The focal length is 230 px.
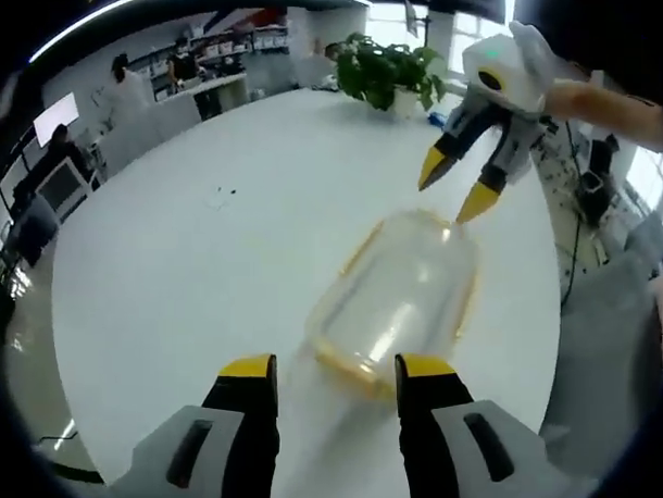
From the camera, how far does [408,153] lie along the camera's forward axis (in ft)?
1.584

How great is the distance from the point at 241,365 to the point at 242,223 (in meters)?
0.270

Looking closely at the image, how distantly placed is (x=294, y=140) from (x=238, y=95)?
2990mm

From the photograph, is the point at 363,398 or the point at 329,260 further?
the point at 329,260

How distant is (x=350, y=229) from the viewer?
318mm

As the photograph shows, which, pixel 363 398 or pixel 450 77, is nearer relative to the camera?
pixel 363 398

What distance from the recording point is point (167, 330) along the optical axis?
0.213 m

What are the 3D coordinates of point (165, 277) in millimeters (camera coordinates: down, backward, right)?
(41, -261, -233)

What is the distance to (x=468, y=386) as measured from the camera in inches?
6.91

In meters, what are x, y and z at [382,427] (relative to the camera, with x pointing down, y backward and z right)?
(0.162, -0.159, 0.045)

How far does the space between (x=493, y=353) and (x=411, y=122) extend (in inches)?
28.19

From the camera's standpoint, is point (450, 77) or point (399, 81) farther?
point (450, 77)

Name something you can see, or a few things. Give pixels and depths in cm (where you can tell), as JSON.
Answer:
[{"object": "white table", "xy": [198, 237], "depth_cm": 30.9}, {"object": "clear plastic container", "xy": [399, 297]}, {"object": "potted plant", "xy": [391, 72], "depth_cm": 48.2}]

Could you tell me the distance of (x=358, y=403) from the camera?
0.176 meters

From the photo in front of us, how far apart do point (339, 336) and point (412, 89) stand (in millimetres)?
697

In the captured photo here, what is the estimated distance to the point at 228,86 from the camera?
7.919 feet

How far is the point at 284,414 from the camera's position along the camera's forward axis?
0.550 feet

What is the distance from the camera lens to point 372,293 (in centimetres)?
25.2
